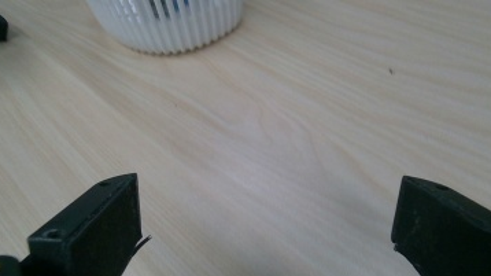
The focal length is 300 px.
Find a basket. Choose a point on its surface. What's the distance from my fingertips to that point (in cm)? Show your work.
Where the fingertips would meet: at (260, 187), depth ≈ 11.2 cm
Basket: at (166, 24), depth ≈ 22.5 cm
Ahead = object depth − fingertip depth = 22.5 − 11.2 = 11.3 cm
Right of the fingertips ≈ -6.2 cm
Down from the fingertips ≈ -11.5 cm
Straight-line distance = √(ahead² + right² + down²) = √(11.3² + (-6.2)² + (-11.5)²) = 17.3 cm
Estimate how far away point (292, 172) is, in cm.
18.0
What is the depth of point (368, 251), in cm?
15.1
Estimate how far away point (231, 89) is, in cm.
22.2
